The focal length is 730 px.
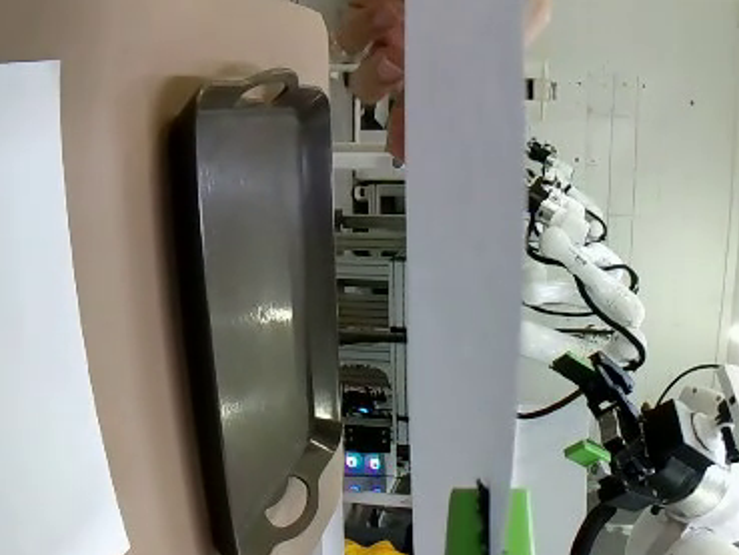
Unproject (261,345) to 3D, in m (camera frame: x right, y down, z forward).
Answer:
(-0.097, 0.060, 0.639)

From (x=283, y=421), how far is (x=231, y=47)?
0.351 m

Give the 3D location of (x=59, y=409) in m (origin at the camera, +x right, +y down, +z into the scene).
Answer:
(-0.172, 0.070, 0.370)

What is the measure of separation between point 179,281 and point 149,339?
0.055 meters

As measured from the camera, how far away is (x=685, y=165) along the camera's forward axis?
4634 millimetres

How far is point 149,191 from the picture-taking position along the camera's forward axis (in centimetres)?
45.7

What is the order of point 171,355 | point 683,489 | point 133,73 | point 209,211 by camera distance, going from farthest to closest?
point 683,489, point 209,211, point 171,355, point 133,73

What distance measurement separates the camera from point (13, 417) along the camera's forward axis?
1.084 ft

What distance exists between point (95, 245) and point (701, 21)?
500.6 centimetres

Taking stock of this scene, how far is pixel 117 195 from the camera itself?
16.57 inches

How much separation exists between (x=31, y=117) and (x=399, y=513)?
8.314 ft

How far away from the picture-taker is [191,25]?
0.491 meters

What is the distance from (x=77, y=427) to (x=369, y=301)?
2304 millimetres

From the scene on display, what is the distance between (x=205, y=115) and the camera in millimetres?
514

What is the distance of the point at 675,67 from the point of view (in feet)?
14.830

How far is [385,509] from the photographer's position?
268.1cm

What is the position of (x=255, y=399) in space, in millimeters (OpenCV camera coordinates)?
(-102, 107, 630)

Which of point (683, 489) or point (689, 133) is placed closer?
point (683, 489)

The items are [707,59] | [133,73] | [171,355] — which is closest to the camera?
[133,73]

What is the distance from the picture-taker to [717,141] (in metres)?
4.548

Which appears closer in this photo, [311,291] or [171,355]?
[171,355]

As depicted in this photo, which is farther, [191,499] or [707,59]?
[707,59]

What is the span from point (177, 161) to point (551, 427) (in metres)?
2.005
